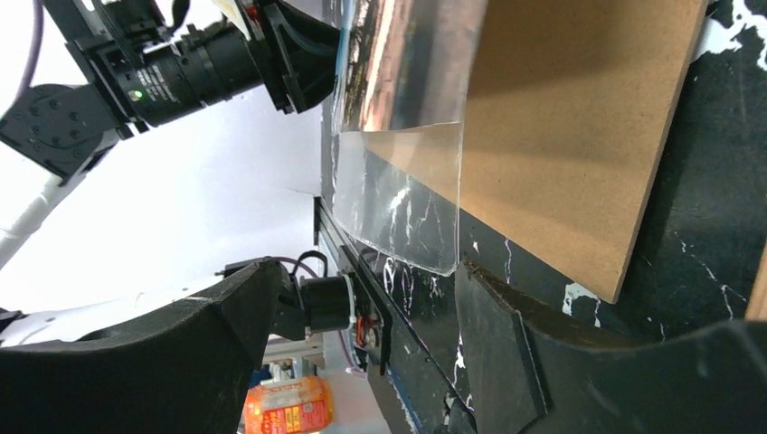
**Question:** From the fingertips, how far forward (along the gripper axis) is the plain brown backing board at (582, 62) in mm? Leave out the unit.
**Answer:** 47

**Question:** Should the hand be moved left or right to match up with the plain brown backing board at (582, 62)?
**Answer:** right

